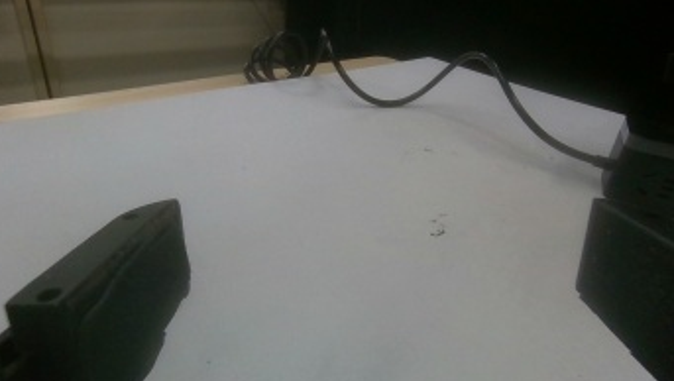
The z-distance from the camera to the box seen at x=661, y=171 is 306 mm.
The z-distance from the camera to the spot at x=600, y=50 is 653 mm.
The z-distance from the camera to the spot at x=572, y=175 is 375 mm.
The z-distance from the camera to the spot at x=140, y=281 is 71 mm.
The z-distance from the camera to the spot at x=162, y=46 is 1474 mm.
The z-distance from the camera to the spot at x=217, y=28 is 1571 mm.
